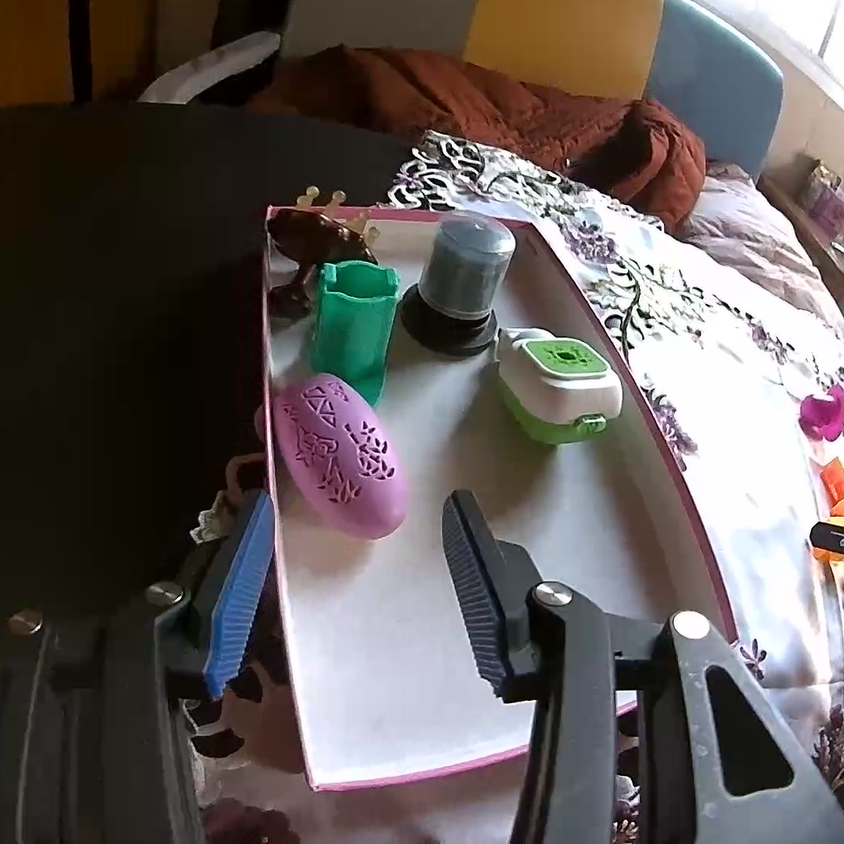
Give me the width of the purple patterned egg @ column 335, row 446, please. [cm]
4.0 cm.
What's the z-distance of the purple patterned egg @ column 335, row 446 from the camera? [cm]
18.1 cm.
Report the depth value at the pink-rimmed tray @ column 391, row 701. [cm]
14.4 cm.
